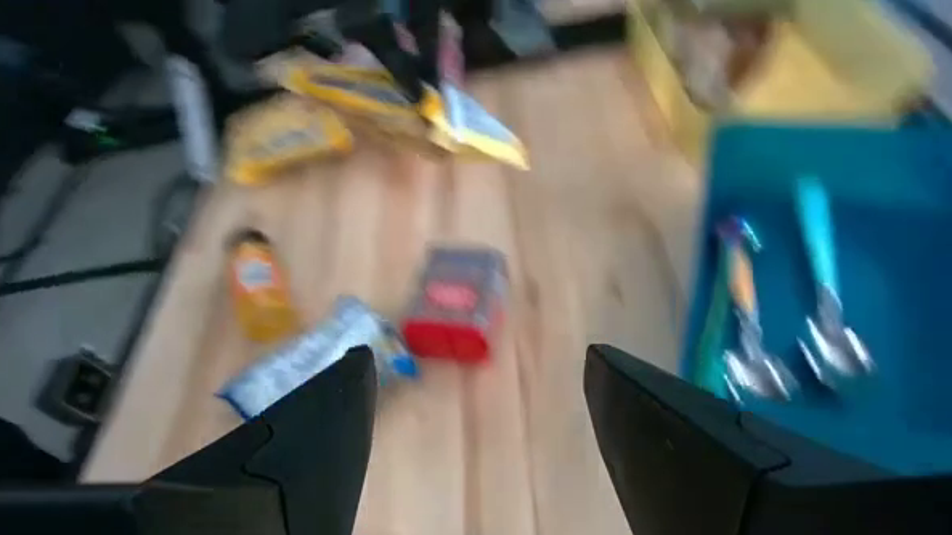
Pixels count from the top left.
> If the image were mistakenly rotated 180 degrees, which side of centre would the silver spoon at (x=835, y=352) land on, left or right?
Left.
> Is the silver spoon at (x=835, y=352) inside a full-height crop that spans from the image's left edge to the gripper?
No.
